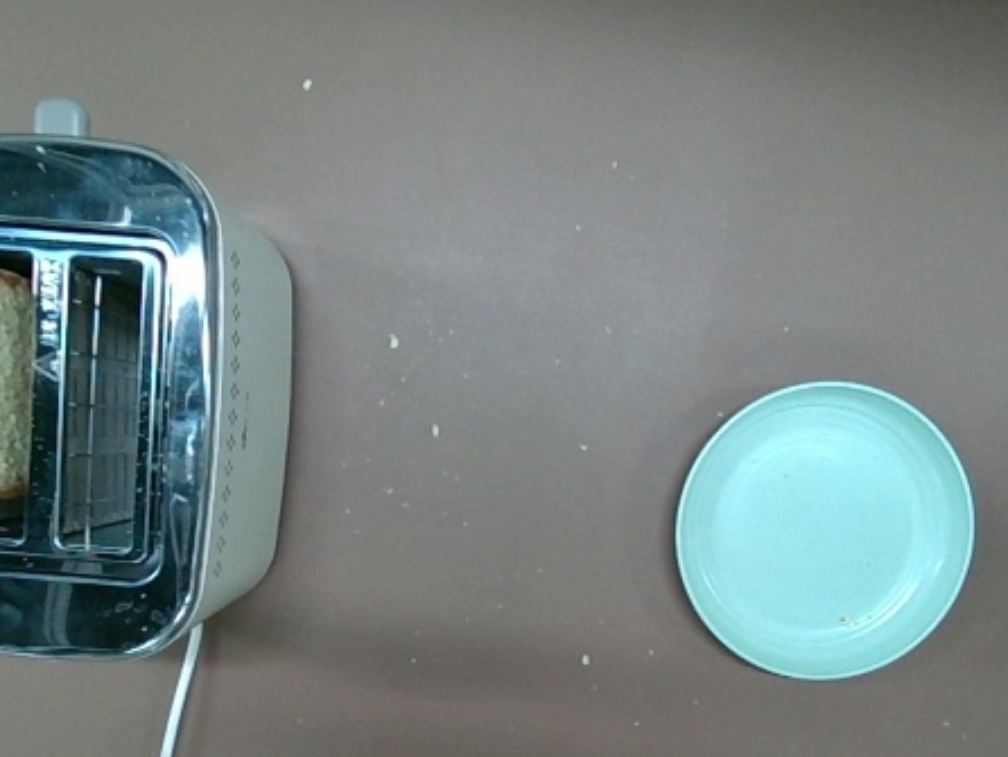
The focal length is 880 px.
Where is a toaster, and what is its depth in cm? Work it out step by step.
Position in the image: (141, 529)
Edges: (87, 657), (97, 142)
Apparent size = √((97 - 87)² + (657 - 142)²) = 515 px
Real size ≈ 24.3 cm
Distance from the camera = focal length · real size / apparent size = 880 · 24.3 / 515 = 41.5 cm
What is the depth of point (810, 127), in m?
0.579
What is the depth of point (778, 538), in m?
0.593
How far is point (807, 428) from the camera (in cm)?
58.6
